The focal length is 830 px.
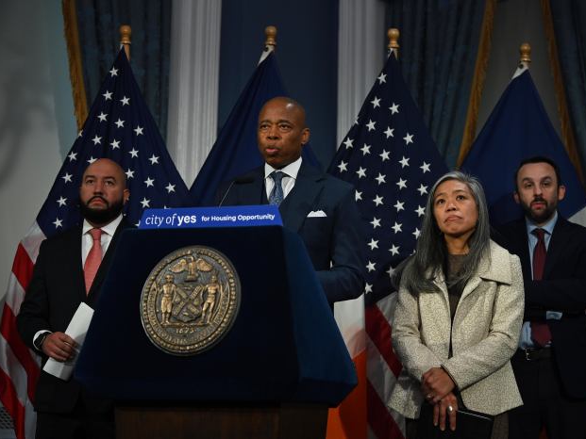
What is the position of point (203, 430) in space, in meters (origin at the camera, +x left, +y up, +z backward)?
(0.18, -0.44, -1.71)

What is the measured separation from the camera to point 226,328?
1.71 meters

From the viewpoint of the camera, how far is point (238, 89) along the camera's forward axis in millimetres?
5218

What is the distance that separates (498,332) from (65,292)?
1674 mm

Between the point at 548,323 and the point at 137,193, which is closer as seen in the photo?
the point at 548,323

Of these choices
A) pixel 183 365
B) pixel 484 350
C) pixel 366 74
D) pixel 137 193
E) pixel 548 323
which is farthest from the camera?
pixel 366 74

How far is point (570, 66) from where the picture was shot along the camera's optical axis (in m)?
4.57

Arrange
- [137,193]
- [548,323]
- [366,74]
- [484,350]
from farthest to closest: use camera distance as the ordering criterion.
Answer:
1. [366,74]
2. [137,193]
3. [548,323]
4. [484,350]

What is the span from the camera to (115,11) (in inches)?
190

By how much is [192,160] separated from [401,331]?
236 cm

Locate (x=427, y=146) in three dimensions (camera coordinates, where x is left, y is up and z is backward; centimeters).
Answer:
(-73, 39, -450)

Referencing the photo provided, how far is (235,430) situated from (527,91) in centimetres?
345

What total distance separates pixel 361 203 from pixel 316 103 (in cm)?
116

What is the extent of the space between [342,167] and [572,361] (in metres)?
1.63

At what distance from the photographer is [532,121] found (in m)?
4.56

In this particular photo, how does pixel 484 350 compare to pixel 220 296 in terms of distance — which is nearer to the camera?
pixel 220 296

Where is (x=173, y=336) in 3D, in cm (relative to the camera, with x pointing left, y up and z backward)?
(25, -25, -174)

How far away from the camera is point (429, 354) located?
267 cm

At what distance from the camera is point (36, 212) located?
474 cm

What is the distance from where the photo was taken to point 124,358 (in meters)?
1.77

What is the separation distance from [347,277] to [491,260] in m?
0.54

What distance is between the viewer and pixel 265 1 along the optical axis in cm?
535

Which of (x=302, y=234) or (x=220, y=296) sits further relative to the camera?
(x=302, y=234)
